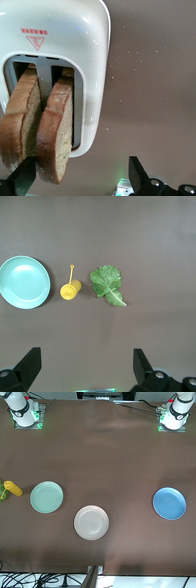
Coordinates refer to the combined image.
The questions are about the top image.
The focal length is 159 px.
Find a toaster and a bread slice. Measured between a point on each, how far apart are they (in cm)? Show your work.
Toaster: at (46, 53), depth ≈ 15.4 cm
Bread slice: at (56, 130), depth ≈ 14.4 cm
Difference in the image plane ≈ 7.4 cm
Depth difference = 15.4 − 14.4 = 1.0 cm
Total distance = √(difference in the image plane² + depth difference²) = √(7.4² + 1.0²) = 7.5 cm
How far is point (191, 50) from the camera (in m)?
0.296
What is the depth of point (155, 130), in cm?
42.3
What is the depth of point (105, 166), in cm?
54.2
